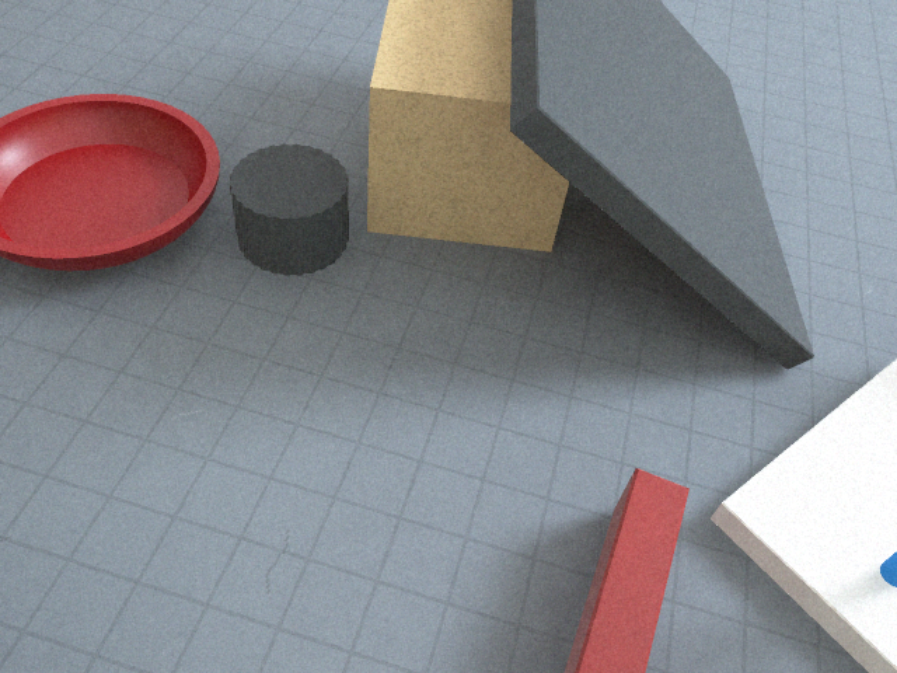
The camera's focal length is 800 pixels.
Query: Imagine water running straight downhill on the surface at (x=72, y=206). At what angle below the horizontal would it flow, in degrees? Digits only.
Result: 0
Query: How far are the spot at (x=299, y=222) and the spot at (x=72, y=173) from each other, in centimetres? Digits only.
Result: 10.0
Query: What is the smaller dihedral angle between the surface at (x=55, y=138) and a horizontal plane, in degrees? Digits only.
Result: 49
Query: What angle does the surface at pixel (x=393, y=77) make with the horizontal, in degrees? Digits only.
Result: 0
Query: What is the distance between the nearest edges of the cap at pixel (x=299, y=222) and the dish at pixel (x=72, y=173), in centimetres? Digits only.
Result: 0.7
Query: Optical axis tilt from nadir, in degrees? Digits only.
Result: 41
